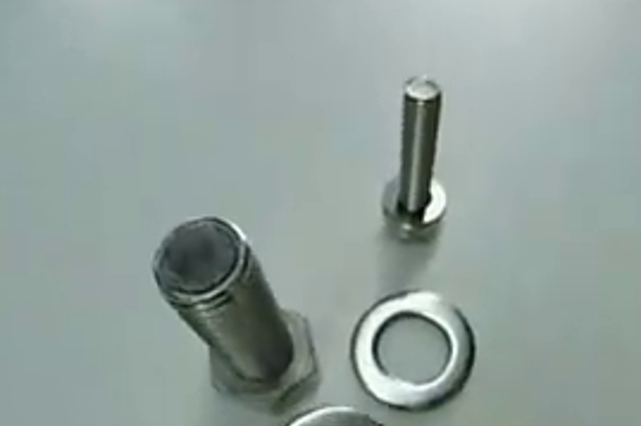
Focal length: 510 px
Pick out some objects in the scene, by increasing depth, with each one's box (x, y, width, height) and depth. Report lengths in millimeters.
1. thick metal bolt: [153, 217, 164, 190]; 89 mm
2. thin metal screw: [398, 79, 45, 138]; 114 mm
3. thick metal bolt: [384, 79, 62, 161]; 151 mm

